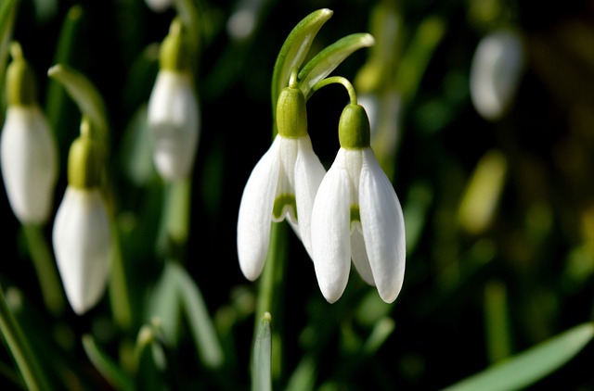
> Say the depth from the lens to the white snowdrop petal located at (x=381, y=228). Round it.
15 cm
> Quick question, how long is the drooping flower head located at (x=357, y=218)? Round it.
3 cm
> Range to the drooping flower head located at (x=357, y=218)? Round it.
16 cm
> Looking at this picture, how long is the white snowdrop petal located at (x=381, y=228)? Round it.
2 cm
